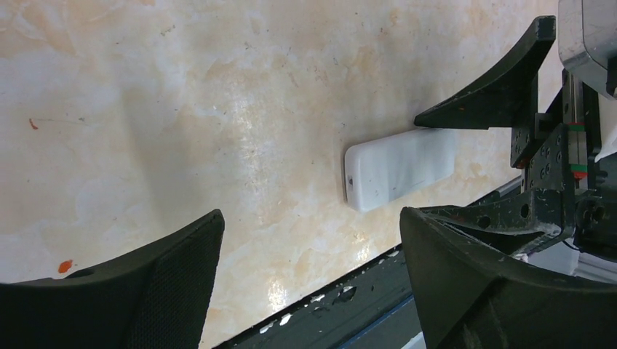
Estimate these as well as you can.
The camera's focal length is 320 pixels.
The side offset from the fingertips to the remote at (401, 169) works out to seven centimetres right.
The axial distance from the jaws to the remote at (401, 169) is nine centimetres.
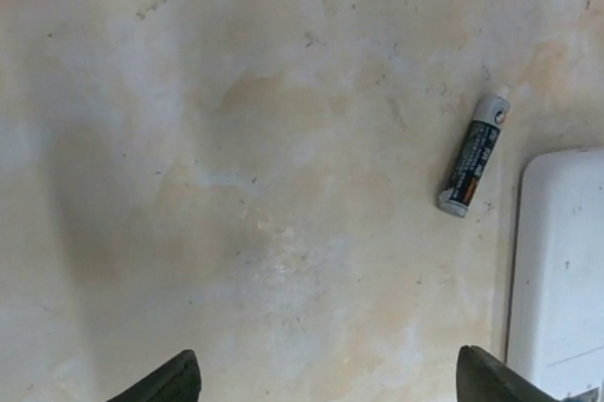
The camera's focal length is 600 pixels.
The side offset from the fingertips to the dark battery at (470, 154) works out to five centimetres right.
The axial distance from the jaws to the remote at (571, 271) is seven centimetres.
